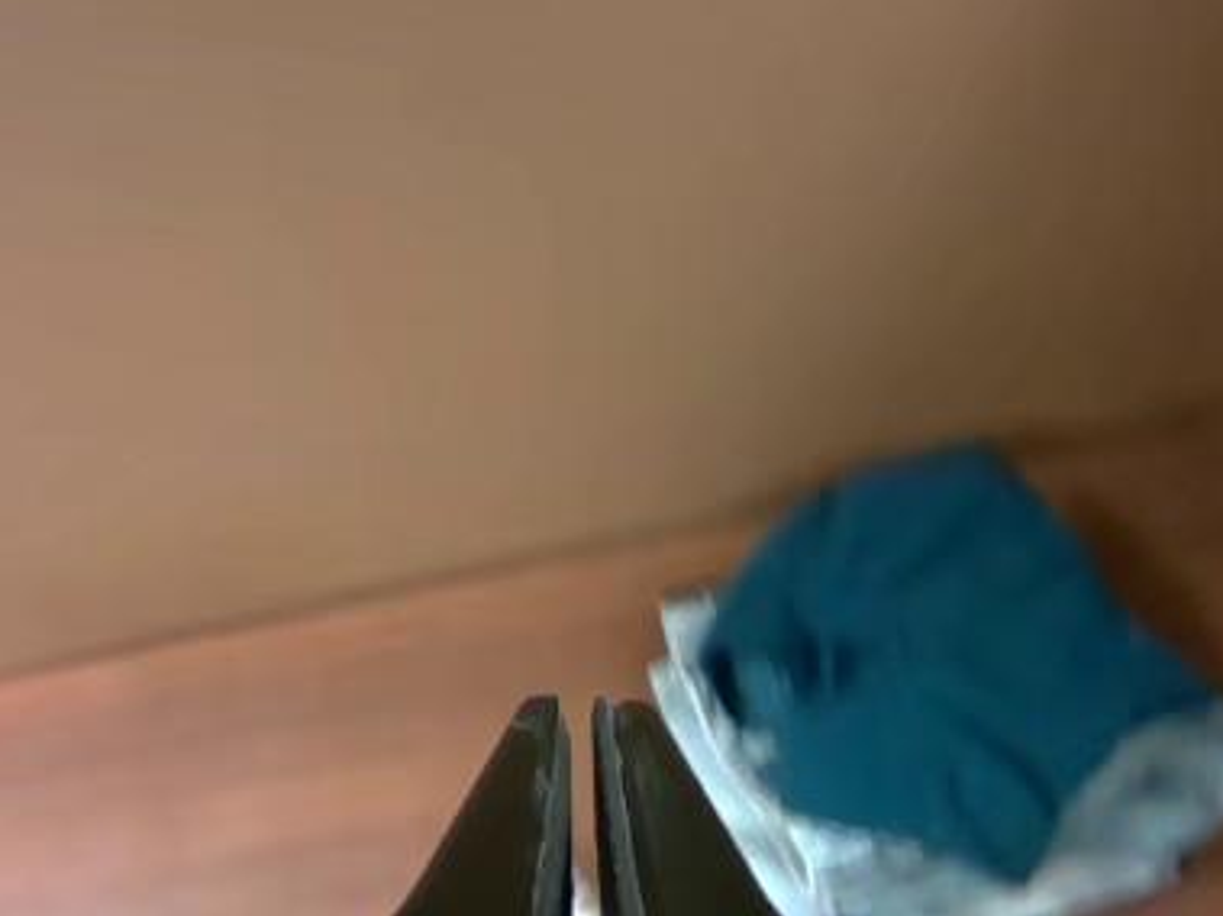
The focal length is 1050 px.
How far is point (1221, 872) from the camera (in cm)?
55.7
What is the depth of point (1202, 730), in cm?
53.6
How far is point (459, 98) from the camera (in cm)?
54.4
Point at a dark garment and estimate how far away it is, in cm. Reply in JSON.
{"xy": [930, 656], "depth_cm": 56.2}
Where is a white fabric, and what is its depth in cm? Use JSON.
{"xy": [853, 882], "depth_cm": 52.8}
